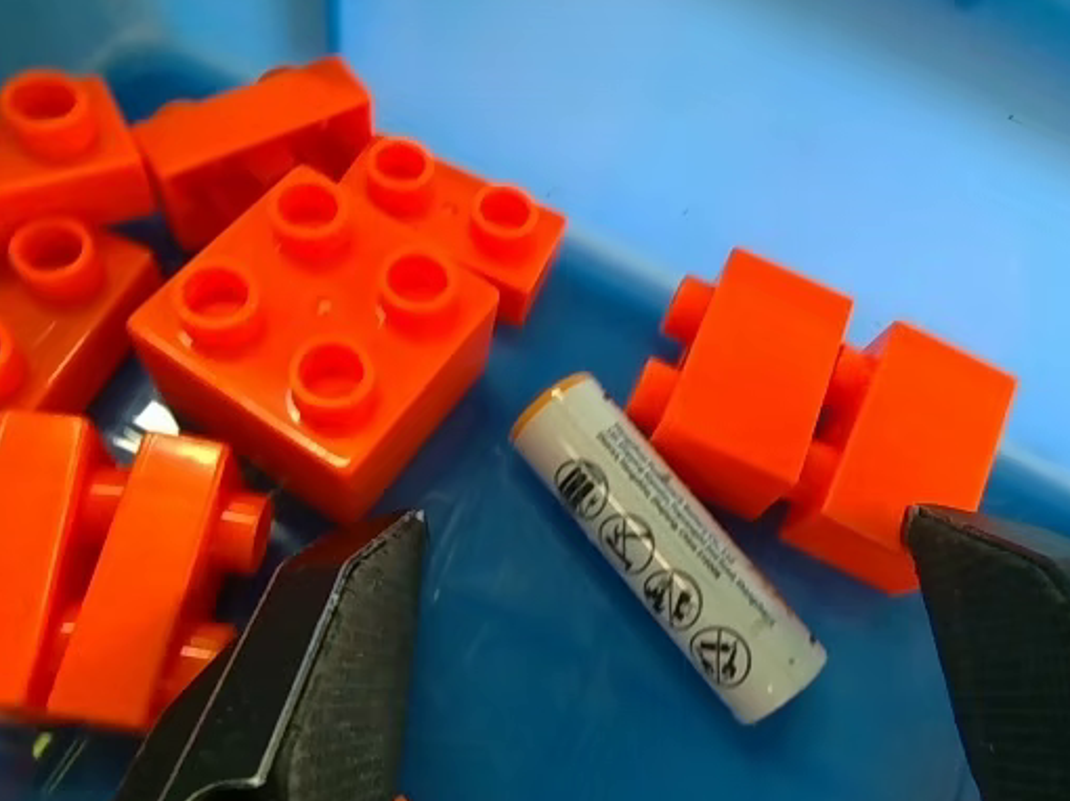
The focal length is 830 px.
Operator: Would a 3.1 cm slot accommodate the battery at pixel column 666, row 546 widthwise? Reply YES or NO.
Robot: YES
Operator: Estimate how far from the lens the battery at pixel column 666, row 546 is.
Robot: 10 cm
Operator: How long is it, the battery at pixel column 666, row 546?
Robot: 5 cm
